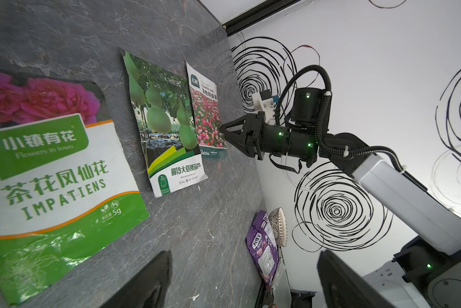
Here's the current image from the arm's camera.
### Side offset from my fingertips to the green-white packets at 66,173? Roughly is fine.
15 cm to the left

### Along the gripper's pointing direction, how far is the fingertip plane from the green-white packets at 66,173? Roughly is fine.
about 6 cm

